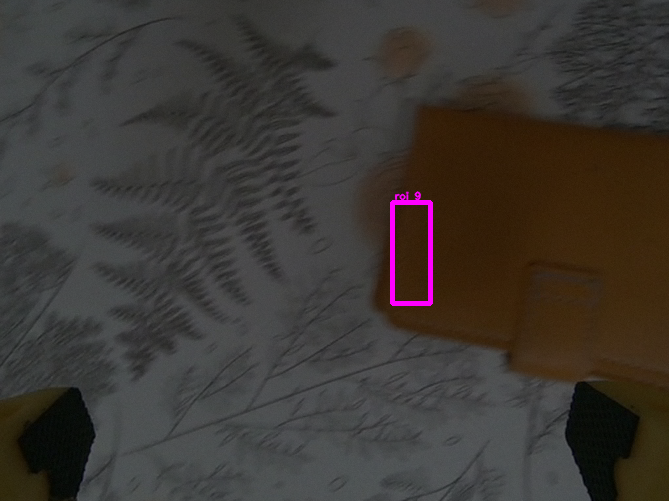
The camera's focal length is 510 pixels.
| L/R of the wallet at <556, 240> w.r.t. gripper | right |
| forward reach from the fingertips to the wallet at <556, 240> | 6.6 cm |
